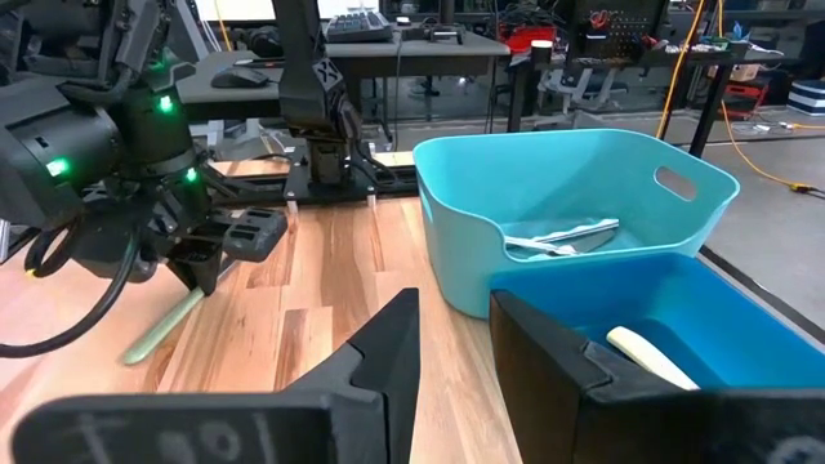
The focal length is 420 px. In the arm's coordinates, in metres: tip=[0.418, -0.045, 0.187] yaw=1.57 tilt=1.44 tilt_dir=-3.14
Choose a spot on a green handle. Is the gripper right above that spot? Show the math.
Green handle: pixel (163, 328)
Going straight down, the gripper lands: below the image
Offset right in the image ~ -0.240 m
Offset up in the image ~ 0.199 m
Image right, in the arm's axes = (cos(yaw), sin(yaw)) = (cos(1.57), sin(1.57)) = (0.001, 1.000)
Image up, in the arm's axes = (-sin(yaw), cos(yaw)) = (-1.000, 0.001)
Move = offset right * image right + offset up * image up = -0.240 * (0.001, 1.000) + 0.199 * (-1.000, 0.001) = (-0.199, -0.240) m
Target = tip + move = (0.418, -0.045) + (-0.199, -0.240) = (0.219, -0.285) m
Length of the move = sqrt((-0.199)**2 + (-0.240)**2) = 0.312 m
Lined up (within 0.02 m)? 0.312 >= 0.02, so no
